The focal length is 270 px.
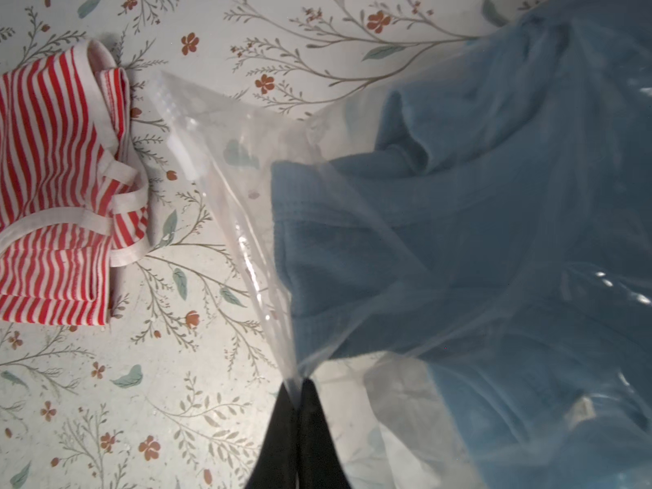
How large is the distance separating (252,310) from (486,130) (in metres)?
0.190

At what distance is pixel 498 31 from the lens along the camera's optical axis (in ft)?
0.621

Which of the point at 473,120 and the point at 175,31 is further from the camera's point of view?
the point at 175,31

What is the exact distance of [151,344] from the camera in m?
0.196

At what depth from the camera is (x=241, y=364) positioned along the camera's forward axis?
19.0cm

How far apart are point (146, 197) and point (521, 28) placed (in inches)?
10.95

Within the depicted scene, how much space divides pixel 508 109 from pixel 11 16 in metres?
0.430

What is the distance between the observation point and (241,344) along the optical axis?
191 millimetres

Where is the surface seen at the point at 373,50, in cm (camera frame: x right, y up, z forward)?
(3.4, 13.0, 20.0)

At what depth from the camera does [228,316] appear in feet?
0.635

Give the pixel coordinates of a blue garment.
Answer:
(450, 275)

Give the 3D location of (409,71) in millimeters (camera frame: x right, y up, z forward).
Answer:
(58, 113, 197)

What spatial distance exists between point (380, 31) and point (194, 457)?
0.314m

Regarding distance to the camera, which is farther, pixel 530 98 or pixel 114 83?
pixel 114 83

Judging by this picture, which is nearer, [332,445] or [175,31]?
[332,445]

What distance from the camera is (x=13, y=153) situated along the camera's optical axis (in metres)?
0.204

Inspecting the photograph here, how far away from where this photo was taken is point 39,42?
22.5 cm

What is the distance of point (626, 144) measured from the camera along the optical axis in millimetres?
170
